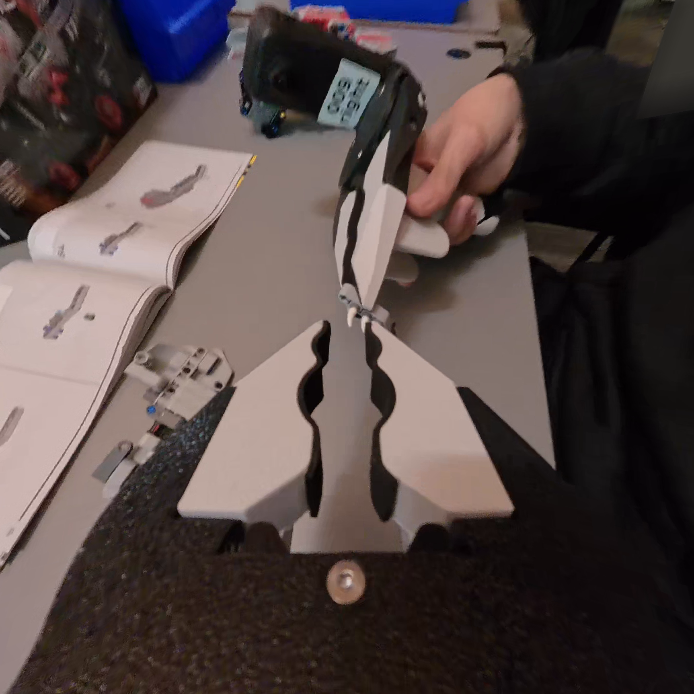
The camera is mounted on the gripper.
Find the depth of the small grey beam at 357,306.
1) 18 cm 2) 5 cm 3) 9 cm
1)
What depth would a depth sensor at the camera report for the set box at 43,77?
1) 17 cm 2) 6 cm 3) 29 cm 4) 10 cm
3)
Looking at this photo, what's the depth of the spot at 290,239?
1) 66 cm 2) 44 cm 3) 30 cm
3)
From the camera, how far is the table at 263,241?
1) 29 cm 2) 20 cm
1)
